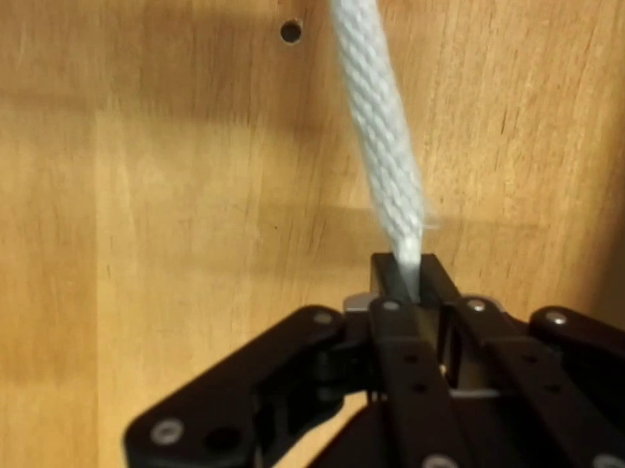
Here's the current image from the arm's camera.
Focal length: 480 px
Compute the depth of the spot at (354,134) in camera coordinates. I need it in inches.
9.1
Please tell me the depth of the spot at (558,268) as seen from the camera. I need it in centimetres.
25.9
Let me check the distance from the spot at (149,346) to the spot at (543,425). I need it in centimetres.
21.6
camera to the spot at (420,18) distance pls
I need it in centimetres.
21.8
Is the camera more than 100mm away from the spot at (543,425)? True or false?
false
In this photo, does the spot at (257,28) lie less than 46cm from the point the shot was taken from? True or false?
true
